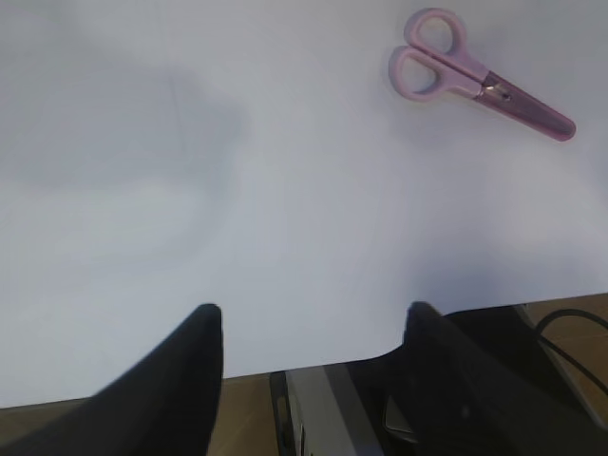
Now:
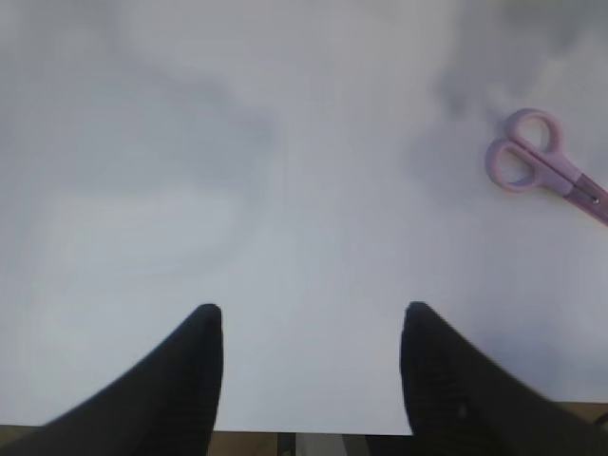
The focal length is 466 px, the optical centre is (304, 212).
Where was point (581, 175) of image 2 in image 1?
[489, 72]
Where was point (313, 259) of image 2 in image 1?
[224, 203]
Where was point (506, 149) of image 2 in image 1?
[408, 56]
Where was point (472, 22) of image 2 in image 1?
out of view
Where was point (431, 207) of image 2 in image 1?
[339, 130]
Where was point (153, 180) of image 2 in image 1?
[35, 145]
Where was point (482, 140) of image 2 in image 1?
[381, 50]
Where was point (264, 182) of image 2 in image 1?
[157, 130]
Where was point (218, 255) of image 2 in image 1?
[122, 213]
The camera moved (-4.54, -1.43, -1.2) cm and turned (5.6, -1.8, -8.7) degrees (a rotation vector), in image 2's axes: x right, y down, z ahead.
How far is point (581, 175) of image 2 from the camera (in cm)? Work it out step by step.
Match in image 1: (489, 72)
Lens distortion: small
With the camera's turn undone = (489, 72) rotated by (-5.6, 1.8, 8.7) degrees = (518, 149)
Shift in x = 518 − 581 = -63 px
Pixels from centre = 518 − 304 = 214 px
Depth = (focal length × move right − pixels from centre × move ahead) ÷ shift = (466 × (-4.54) − 214 × (-1.2)) ÷ (-63) = (-2115.64 − (-256.8)) ÷ (-63) = -1858.84 ÷ (-63) = 29.5 cm
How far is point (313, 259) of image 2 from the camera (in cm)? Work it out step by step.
Match in image 1: (224, 203)
Lens distortion: small
With the camera's turn undone = (224, 203) rotated by (-5.6, 1.8, 8.7) degrees = (238, 238)
Shift in x = 238 − 313 = -75 px
Pixels from centre = 238 − 304 = -66 px
Depth = (focal length × move right − pixels from centre × move ahead) ÷ shift = (466 × (-4.54) − (-66) × (-1.2)) ÷ (-75) = (-2115.64 − 79.2) ÷ (-75) = -2194.84 ÷ (-75) = 29.3 cm
